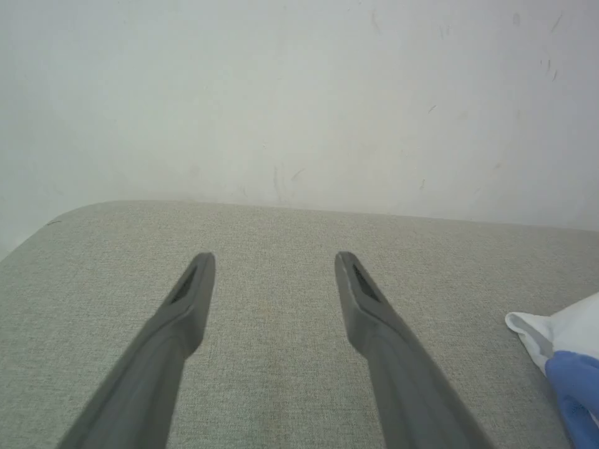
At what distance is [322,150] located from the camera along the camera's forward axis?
1.663 ft

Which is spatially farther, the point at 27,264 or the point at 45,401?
the point at 27,264

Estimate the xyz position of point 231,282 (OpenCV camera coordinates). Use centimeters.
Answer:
(-5.8, 5.0, 26.2)

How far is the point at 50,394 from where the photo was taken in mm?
176

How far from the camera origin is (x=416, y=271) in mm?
289

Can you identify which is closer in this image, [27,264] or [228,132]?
[27,264]

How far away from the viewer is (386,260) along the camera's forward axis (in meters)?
0.303

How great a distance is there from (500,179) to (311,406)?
21.49 inches

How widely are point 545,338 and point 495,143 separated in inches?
15.53

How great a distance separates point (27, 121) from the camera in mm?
446

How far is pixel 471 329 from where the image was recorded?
234 mm

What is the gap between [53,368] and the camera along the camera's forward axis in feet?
0.620

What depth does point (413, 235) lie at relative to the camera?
1.141ft

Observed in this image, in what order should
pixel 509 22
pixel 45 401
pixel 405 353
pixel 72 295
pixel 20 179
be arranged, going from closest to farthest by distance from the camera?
1. pixel 405 353
2. pixel 45 401
3. pixel 72 295
4. pixel 509 22
5. pixel 20 179

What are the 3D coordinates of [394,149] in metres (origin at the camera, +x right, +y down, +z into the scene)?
(0.157, -0.124, 0.512)

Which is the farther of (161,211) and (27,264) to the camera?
(161,211)

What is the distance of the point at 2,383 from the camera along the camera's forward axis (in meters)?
0.178

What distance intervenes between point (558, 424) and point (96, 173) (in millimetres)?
635

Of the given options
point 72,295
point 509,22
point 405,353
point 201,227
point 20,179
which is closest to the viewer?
point 405,353

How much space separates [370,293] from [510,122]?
1.810ft

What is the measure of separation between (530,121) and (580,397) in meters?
0.474

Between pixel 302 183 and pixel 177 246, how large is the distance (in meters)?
0.283

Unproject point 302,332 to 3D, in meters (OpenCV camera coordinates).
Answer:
(0.002, 0.078, 0.222)
